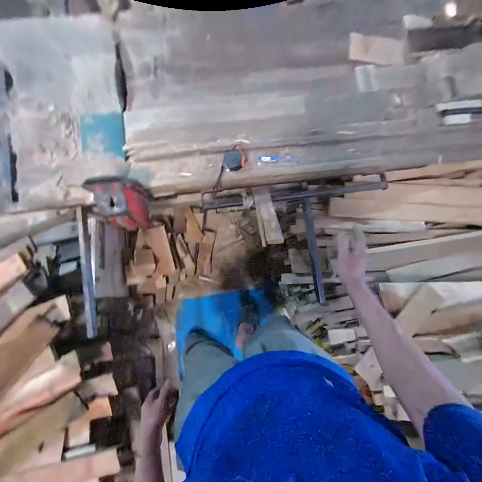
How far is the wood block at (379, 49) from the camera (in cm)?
83.8
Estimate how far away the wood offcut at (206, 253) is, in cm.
137.9
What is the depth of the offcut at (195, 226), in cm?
135.0
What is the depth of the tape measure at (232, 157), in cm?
71.1
